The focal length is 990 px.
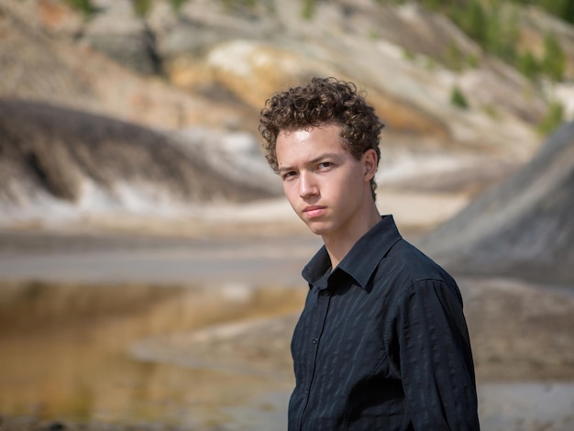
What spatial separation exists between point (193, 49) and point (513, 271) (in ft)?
146

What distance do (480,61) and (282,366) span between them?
2533 inches

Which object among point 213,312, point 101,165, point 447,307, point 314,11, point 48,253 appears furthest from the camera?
point 314,11

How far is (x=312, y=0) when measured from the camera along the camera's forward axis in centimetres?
6588

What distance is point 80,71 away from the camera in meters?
50.8

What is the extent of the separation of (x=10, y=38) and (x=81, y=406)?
146ft

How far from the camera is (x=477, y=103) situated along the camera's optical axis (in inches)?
2397

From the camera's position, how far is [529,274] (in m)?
12.9

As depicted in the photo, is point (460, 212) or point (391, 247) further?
point (460, 212)

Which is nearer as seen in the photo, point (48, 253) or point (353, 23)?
point (48, 253)

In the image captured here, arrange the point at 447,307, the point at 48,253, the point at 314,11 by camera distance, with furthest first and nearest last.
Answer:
the point at 314,11
the point at 48,253
the point at 447,307

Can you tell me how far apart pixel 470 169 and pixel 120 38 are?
22.4m

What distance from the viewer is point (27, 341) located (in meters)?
10.8

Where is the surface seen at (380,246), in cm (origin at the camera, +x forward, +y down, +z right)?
(199, 6, 19)

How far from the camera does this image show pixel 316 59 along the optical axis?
55.6m

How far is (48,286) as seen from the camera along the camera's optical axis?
52.5 ft

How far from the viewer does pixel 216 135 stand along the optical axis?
43562 mm

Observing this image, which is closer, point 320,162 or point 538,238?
point 320,162

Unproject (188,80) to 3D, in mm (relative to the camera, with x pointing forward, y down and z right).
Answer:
(54062, -7393, -5388)

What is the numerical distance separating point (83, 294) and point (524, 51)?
69.1m

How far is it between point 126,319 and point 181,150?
1051 inches

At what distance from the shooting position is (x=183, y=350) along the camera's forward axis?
10227 mm

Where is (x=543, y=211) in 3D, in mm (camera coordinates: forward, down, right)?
(13969, -58, 3620)
